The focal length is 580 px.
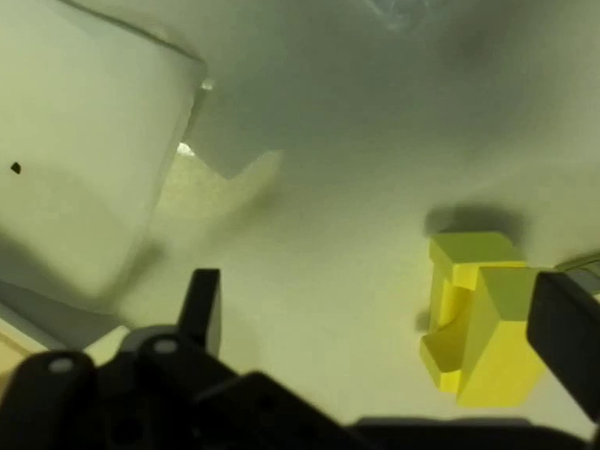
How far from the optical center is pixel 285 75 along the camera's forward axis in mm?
234

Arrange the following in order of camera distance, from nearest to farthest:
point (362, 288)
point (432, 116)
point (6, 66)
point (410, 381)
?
point (6, 66) < point (432, 116) < point (362, 288) < point (410, 381)

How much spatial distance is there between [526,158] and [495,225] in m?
0.033

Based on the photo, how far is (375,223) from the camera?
0.263 metres

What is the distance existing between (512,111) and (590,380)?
5.66 inches

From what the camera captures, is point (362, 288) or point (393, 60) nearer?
point (393, 60)

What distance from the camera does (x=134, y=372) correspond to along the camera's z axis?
0.110 metres

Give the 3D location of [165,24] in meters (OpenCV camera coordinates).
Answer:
(-0.052, -0.078, 0.222)

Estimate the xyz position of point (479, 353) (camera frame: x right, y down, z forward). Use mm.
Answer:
(67, 48, 221)

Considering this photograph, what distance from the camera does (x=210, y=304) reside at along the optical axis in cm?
13.5

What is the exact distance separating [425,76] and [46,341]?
19.2cm

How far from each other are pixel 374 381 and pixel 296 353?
1.75 inches

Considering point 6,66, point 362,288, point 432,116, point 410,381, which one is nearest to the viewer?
point 6,66

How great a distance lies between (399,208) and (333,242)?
0.033 meters

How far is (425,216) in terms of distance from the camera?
264 millimetres

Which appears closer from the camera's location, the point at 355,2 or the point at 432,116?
the point at 355,2

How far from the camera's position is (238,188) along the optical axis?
250 mm

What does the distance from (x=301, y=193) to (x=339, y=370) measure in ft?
0.320

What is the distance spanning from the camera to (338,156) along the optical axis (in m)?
0.250

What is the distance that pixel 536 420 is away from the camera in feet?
1.048

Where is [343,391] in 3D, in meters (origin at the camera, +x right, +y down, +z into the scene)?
(0.022, 0.086, 0.297)

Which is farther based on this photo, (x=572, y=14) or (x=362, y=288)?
(x=362, y=288)

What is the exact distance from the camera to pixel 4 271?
252 mm
